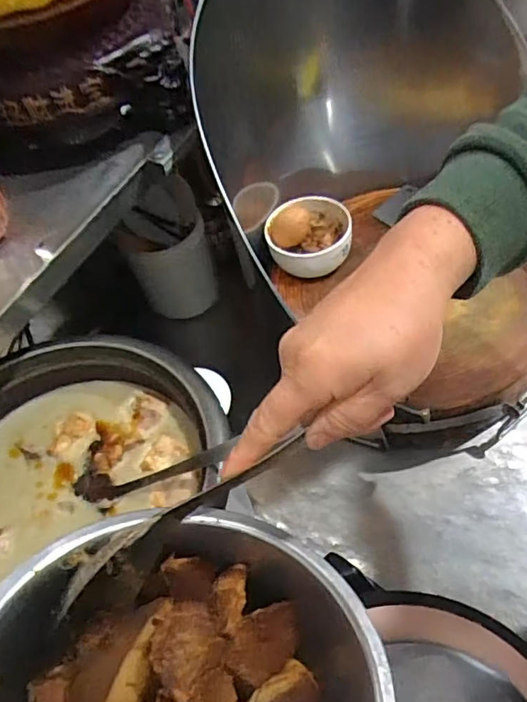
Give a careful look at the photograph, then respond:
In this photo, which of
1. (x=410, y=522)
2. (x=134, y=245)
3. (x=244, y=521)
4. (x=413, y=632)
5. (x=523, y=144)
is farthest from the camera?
(x=134, y=245)

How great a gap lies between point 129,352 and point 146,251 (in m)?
0.26

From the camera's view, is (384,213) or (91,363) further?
(384,213)

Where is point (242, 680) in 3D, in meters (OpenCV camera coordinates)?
(-0.013, 0.201, 0.302)

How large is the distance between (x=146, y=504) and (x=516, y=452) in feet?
1.41

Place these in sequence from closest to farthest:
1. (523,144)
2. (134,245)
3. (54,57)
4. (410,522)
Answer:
(523,144) < (54,57) < (410,522) < (134,245)

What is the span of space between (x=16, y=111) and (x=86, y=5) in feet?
0.32

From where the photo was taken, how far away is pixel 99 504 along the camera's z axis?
468 mm

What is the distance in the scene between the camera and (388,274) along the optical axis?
283 mm

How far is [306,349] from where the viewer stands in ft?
0.90

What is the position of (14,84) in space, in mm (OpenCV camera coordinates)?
(-192, -200, 498)

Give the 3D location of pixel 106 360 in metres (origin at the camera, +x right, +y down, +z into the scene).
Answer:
(-0.140, 0.017, 0.522)

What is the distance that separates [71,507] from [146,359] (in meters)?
0.14

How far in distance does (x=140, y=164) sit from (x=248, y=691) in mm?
447

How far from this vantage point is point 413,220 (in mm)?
309

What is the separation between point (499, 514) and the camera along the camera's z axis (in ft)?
1.88

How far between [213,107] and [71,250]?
0.41 meters

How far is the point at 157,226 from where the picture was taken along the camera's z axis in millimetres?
730

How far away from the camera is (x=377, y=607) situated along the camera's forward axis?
451 mm

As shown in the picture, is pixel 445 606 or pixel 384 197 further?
pixel 384 197

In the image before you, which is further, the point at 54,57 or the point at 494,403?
the point at 494,403

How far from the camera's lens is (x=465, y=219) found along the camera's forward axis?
0.962ft

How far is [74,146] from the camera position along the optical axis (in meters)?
0.54
